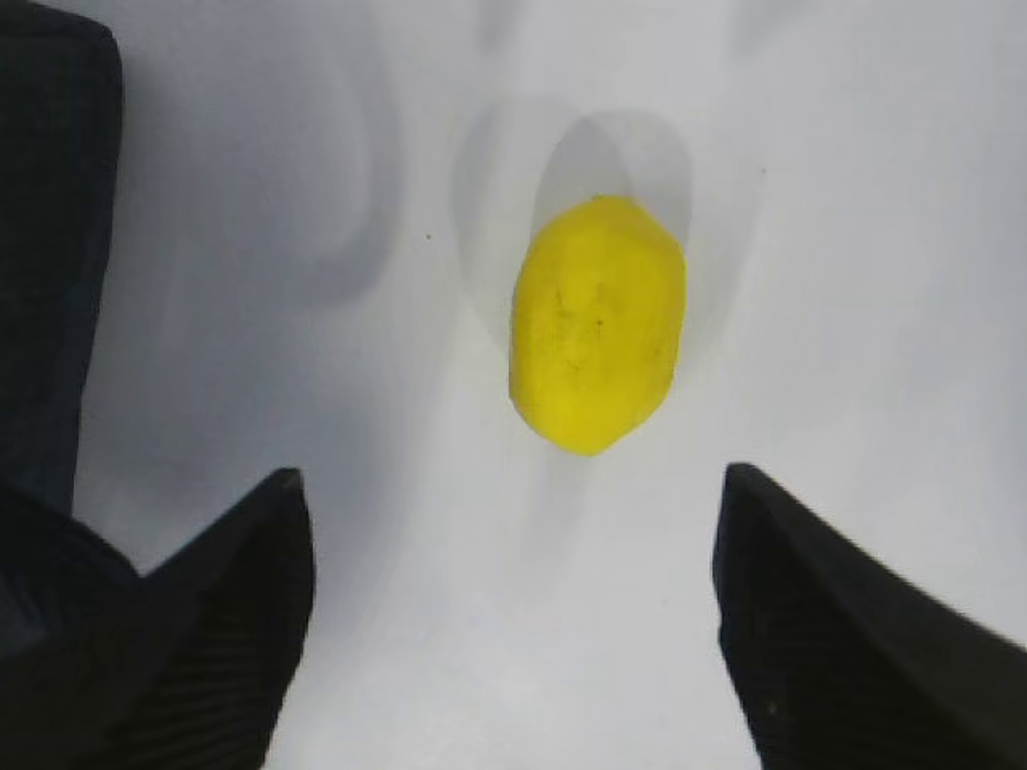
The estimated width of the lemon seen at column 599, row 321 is 4 cm.
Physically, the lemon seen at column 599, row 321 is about 7 cm in length.
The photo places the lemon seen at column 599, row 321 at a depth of 19 cm.
